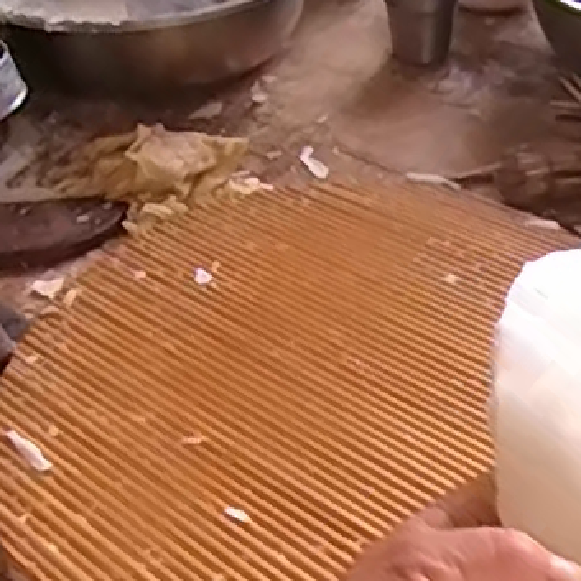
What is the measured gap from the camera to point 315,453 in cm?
57.0

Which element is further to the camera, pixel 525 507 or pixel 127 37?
pixel 127 37

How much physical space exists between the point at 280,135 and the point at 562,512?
0.581 m

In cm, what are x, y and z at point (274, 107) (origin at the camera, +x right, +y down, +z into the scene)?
(-1.6, -17.3, 91.4)

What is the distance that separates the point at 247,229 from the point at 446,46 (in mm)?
353

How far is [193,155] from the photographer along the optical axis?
803 millimetres

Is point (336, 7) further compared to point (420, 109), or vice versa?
point (336, 7)

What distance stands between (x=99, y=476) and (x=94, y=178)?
0.319m

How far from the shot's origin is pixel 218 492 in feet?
1.788

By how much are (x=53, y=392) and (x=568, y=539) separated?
1.238ft

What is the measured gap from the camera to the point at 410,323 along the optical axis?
2.101 feet

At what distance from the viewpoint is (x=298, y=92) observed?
0.936 m

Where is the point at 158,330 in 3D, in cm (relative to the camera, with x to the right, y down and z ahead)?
(-8.7, 2.6, 64.8)

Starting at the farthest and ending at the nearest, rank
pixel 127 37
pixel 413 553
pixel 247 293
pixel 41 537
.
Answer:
1. pixel 127 37
2. pixel 247 293
3. pixel 41 537
4. pixel 413 553

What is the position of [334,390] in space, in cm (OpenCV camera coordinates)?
(2.8, 6.1, 60.4)

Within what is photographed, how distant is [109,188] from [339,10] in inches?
16.74

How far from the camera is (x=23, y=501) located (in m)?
0.545

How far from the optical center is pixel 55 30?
84.2 cm

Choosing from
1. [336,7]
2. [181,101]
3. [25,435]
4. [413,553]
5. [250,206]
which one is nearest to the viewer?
[413,553]

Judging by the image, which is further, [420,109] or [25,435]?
[420,109]

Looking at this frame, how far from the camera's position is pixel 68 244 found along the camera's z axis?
0.754 m

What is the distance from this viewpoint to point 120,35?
0.847 metres

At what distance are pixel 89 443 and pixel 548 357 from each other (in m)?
0.303
